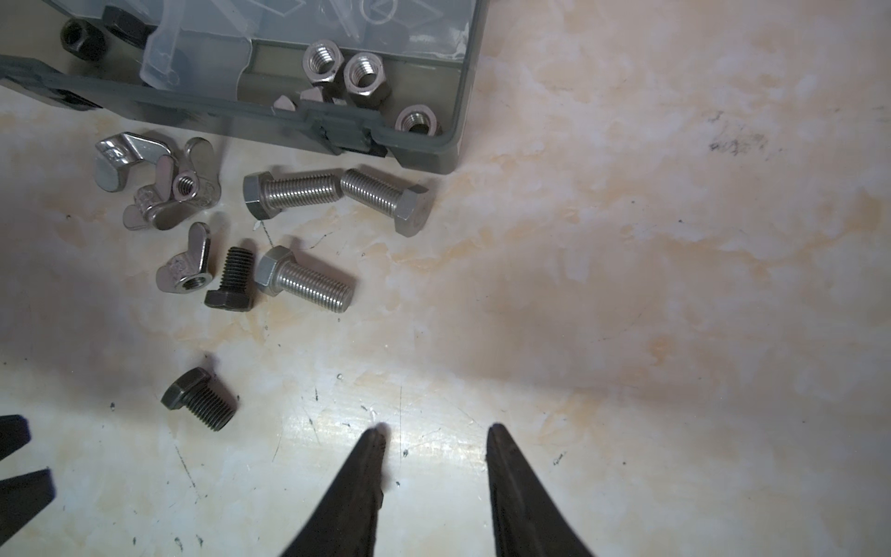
When shrinking the frame from the left edge only, which survives the crop longest, the black hex nut located at (81, 37) or the black bolt located at (230, 298)?
Answer:
the black bolt
If something were placed exactly halfway between the black hex nut located at (81, 37) and the black bolt located at (230, 298), would it appear to the left of the black hex nut located at (81, 37)?
Answer:
no
